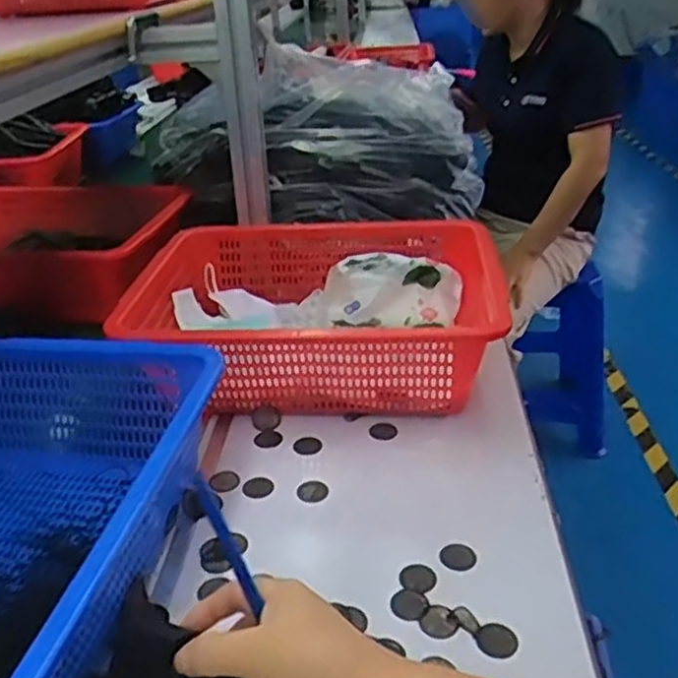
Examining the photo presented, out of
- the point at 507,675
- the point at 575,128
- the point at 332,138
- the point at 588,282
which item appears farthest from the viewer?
the point at 588,282

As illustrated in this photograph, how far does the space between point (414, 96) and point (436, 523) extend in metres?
0.607

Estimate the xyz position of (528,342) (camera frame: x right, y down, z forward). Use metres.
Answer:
(0.487, 0.009, 1.902)

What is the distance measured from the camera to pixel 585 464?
1713mm

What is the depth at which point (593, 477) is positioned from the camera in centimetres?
166.7

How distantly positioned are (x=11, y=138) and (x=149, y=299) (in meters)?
0.757

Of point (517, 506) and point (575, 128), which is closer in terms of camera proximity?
point (517, 506)

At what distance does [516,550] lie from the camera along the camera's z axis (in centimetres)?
58.9

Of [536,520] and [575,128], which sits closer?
[536,520]

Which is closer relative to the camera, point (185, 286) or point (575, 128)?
point (185, 286)

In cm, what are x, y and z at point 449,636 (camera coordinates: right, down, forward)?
(7.6, 20.5, 51.7)

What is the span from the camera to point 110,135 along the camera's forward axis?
1.597 meters

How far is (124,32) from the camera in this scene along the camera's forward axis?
0.802m

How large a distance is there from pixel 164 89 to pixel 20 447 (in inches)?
67.71

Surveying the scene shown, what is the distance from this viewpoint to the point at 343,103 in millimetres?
1023

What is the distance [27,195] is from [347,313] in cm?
63.5

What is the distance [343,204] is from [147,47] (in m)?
0.306

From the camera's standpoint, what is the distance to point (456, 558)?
1.907 feet

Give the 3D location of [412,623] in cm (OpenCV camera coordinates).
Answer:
(5.2, 20.1, 52.7)

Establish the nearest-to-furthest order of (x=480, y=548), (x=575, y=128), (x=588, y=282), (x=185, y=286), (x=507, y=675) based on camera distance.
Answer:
(x=507, y=675), (x=480, y=548), (x=185, y=286), (x=575, y=128), (x=588, y=282)

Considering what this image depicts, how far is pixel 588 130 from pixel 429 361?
34.29 inches

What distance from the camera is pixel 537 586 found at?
1.854 feet

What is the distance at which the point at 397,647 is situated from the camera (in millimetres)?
511
